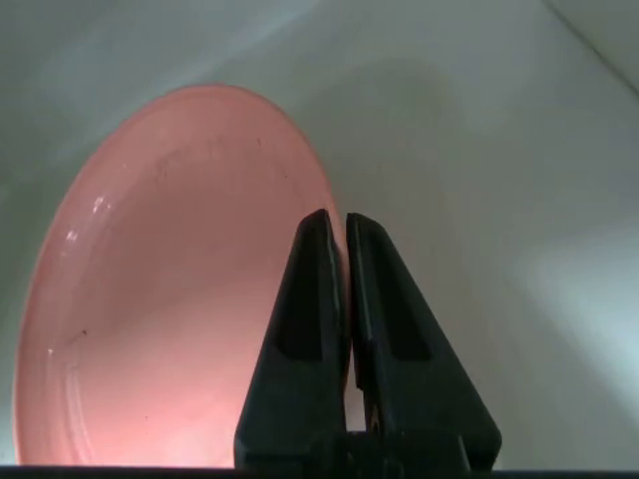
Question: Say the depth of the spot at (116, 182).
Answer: The spot at (116, 182) sits about 200 millimetres away.

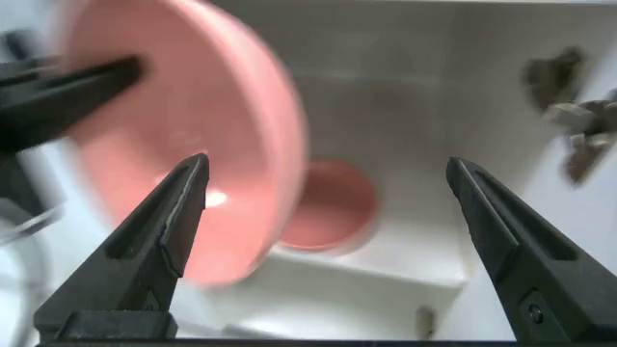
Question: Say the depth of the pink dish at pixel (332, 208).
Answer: The pink dish at pixel (332, 208) sits about 443 millimetres away.

